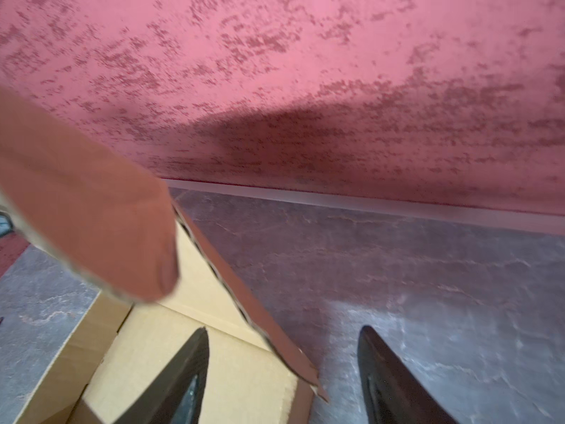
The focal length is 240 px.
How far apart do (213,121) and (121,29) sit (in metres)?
0.122

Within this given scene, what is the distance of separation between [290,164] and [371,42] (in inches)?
6.59

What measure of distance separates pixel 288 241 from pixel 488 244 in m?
0.200

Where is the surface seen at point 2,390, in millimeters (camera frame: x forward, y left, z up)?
(352, 417, -249)

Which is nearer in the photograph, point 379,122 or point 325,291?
point 379,122

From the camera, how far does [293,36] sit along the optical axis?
184 mm

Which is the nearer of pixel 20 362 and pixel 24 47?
pixel 24 47

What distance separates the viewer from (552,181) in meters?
0.201

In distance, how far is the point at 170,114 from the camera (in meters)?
0.330

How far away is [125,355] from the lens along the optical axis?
30.2 centimetres

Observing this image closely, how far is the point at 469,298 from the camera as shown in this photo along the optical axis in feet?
0.669

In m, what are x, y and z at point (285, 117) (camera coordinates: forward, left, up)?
(0.256, -0.003, 0.095)

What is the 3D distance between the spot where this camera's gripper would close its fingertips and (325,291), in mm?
166

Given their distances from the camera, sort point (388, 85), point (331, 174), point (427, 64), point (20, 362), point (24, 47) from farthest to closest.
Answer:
1. point (20, 362)
2. point (24, 47)
3. point (331, 174)
4. point (388, 85)
5. point (427, 64)

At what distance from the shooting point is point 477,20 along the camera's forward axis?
13.9cm

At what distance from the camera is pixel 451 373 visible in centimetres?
18.4

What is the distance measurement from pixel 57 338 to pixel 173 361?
1.492 ft

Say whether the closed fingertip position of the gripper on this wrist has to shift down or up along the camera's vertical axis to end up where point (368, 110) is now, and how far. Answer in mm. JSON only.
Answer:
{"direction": "up", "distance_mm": 134}

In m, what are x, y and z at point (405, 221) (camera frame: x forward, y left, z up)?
(0.260, -0.134, -0.009)

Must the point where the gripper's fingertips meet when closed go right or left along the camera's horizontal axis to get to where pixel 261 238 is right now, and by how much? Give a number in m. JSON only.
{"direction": "left", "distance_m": 0.028}

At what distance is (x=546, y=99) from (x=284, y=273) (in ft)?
0.831

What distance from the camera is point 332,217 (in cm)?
29.8

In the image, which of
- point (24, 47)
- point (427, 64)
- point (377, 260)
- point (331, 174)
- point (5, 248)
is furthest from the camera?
point (5, 248)

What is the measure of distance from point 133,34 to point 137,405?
305 millimetres

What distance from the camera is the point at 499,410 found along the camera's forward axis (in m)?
0.165

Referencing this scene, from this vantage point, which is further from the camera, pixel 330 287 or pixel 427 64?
pixel 330 287

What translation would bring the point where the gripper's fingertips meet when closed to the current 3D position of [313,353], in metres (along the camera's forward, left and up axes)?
(0.130, -0.030, -0.075)
